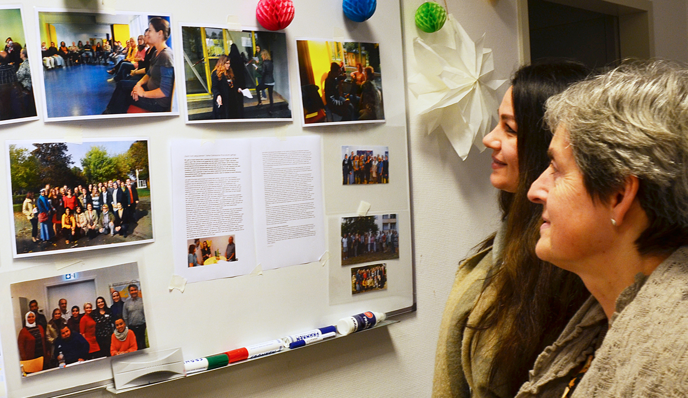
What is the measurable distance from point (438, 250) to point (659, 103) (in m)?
0.94

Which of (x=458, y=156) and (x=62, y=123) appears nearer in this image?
(x=62, y=123)

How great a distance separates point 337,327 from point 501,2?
1.11m

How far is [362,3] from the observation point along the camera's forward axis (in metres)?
1.19

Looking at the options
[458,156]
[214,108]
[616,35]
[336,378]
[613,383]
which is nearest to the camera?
[613,383]

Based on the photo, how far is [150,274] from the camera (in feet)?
3.23

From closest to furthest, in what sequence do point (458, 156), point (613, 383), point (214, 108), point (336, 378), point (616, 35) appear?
point (613, 383) → point (214, 108) → point (336, 378) → point (458, 156) → point (616, 35)

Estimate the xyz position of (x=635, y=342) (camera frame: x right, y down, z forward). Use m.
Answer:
(0.30, 0.15, 0.54)

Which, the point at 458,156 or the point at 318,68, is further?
the point at 458,156

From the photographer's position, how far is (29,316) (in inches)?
34.6

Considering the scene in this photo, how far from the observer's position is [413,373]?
1.42 m

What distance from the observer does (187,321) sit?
103 cm

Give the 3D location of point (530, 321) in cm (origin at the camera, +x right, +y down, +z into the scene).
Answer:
(30, 20, 83)

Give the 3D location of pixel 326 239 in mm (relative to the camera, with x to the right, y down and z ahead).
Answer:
(-40, 94, 1218)

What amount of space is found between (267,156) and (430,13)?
564 millimetres

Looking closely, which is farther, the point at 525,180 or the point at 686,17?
the point at 686,17

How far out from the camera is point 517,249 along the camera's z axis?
89 centimetres

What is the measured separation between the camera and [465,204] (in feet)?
5.01

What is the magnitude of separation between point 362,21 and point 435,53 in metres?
0.23

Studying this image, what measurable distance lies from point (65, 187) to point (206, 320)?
36cm

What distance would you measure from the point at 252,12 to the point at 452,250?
83cm

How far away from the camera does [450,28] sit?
141 centimetres

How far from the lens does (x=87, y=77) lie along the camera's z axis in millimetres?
916
